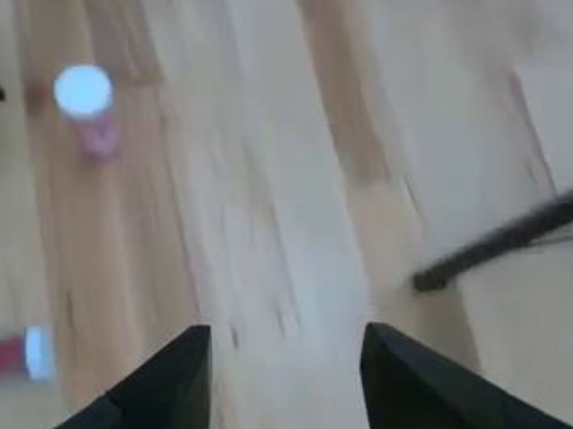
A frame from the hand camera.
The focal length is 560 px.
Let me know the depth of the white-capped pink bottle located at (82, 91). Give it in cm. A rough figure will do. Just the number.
26
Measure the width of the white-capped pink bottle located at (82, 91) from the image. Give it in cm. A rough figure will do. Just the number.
2
